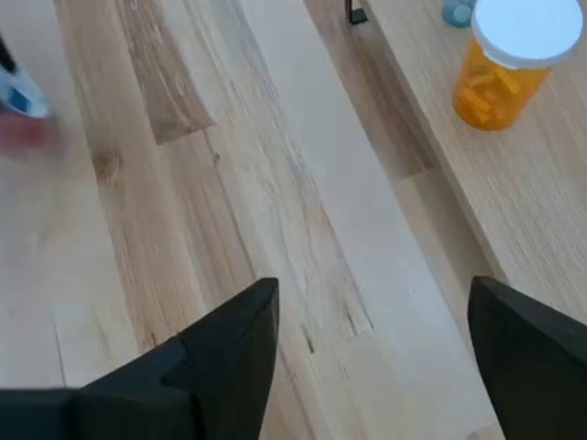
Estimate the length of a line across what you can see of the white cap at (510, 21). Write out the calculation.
Real size ≈ 4.6 cm
Edge pixels: (472, 21), (581, 21)
Apparent size = 581 - 472 = 109 px
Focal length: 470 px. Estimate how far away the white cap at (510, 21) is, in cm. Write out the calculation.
Distance = focal length × real size / apparent size = 470 × 4.6 / 109 = 19.8 cm
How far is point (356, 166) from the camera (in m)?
0.301
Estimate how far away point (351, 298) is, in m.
0.273
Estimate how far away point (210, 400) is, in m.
0.064
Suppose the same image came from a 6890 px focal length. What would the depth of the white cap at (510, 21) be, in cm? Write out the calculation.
Distance = focal length × real size / apparent size = 6890 × 4.6 / 109 = 290.8 cm
